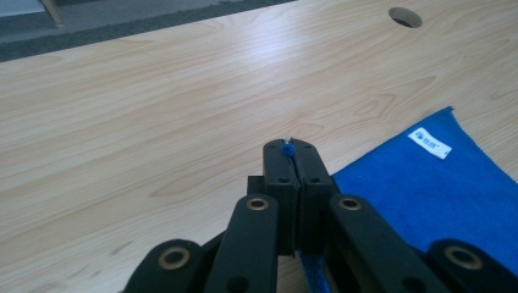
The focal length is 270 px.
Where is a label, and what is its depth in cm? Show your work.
Location: (429, 143)
Edge pixels: (413, 130), (446, 154)
Size in the image = √((446 − 413)² + (154 − 130)²) = 41 px
Real size ≈ 3.6 cm
Distance from the camera = focal length × real size ÷ size in the image = 270 × 3.6 ÷ 41 = 23.7 cm
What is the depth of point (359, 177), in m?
0.220
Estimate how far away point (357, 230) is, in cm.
6.2
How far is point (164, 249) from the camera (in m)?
0.060
